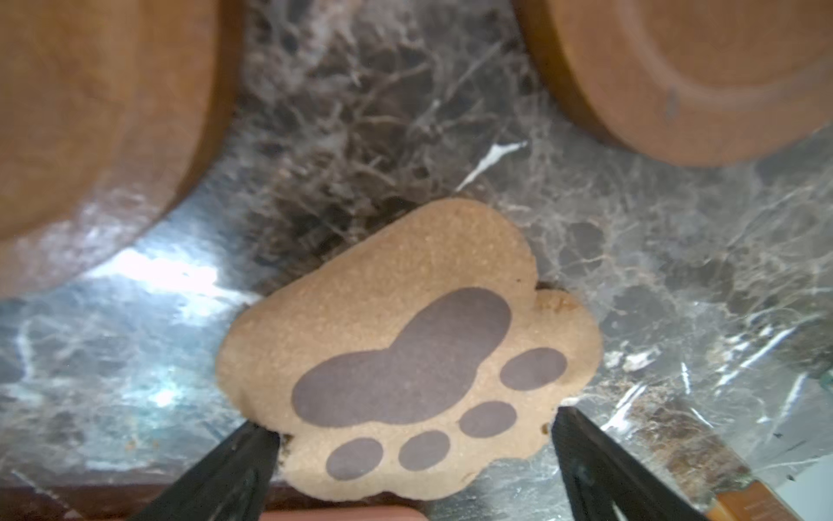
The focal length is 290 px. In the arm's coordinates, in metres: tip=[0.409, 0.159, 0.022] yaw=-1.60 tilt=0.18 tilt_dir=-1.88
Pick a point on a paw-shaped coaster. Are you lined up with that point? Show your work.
Paw-shaped coaster: pixel (409, 359)
Going straight down, the gripper lands at: (411, 419)
Error right in the picture: about 0.000 m
Error up in the picture: about 0.026 m
Picture right, in the arm's axes = (cos(yaw), sin(yaw)) = (cos(-1.60), sin(-1.60)) = (-0.029, -1.000)
Picture up, in the arm's axes = (-sin(yaw), cos(yaw)) = (1.000, -0.029)
Move = error right * picture right + error up * picture up = 0.000 * (-0.029, -1.000) + 0.026 * (1.000, -0.029) = (0.026, -0.001) m
Target = tip + move = (0.409, 0.159) + (0.026, -0.001) = (0.435, 0.158) m
Length of the move = sqrt(0.026^2 + (-0.001)^2) = 0.026 m
Lined up (within 0.02 m)? 0.026 >= 0.02, so no
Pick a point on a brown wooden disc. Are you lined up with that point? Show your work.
Brown wooden disc: pixel (701, 82)
Going straight down, the gripper lands at: (411, 419)
Error right in the picture: about 0.058 m
Error up in the picture: about 0.091 m
Picture right, in the arm's axes = (cos(yaw), sin(yaw)) = (cos(-1.60), sin(-1.60)) = (-0.029, -1.000)
Picture up, in the arm's axes = (-sin(yaw), cos(yaw)) = (1.000, -0.029)
Move = error right * picture right + error up * picture up = 0.058 * (-0.029, -1.000) + 0.091 * (1.000, -0.029) = (0.089, -0.061) m
Target = tip + move = (0.409, 0.159) + (0.089, -0.061) = (0.498, 0.098) m
Length of the move = sqrt(0.089^2 + (-0.061)^2) = 0.108 m
Lined up (within 0.02 m)? 0.108 >= 0.02, so no
